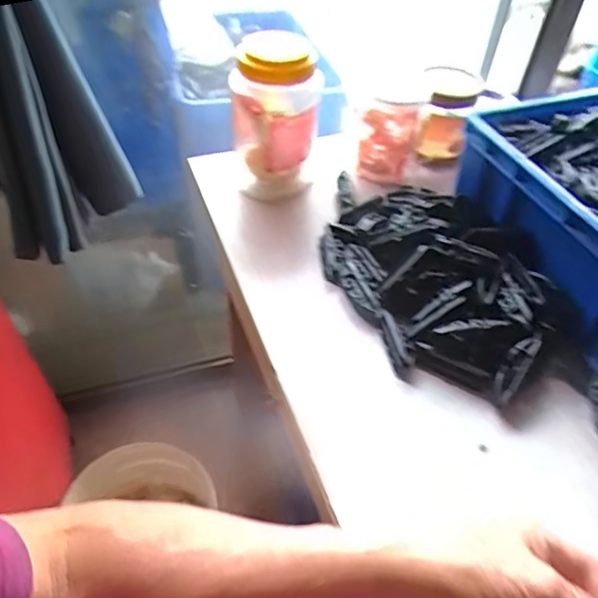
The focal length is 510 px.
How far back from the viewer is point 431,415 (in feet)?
1.458

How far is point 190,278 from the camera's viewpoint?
43.83 inches

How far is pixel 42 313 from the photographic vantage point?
130.6 centimetres

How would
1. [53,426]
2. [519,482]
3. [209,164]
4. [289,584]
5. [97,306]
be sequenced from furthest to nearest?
[97,306], [53,426], [209,164], [519,482], [289,584]

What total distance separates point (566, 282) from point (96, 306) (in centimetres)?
117.1

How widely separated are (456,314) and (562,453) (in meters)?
0.145

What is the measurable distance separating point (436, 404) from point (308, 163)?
0.337 m

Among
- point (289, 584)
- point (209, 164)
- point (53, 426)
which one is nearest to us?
point (289, 584)

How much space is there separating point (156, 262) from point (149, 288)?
73 millimetres

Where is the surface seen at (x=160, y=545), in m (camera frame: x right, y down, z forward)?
(-0.084, 0.148, 0.309)

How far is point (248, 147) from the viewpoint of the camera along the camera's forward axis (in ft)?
2.235

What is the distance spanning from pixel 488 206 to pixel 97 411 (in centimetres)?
111.5

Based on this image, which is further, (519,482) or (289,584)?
(519,482)

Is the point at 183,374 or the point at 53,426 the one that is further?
the point at 183,374

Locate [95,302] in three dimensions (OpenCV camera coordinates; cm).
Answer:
(-53.2, 0.9, 134.5)

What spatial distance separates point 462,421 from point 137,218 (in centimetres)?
111.3

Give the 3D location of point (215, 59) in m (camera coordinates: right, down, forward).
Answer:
(-0.204, -0.588, 1.262)

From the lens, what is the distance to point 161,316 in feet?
4.724

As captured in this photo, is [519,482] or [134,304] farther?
[134,304]

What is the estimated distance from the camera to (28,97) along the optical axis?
64.8cm

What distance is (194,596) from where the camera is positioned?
0.300m

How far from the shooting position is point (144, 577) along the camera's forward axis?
0.300 m

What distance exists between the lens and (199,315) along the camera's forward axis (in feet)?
4.806
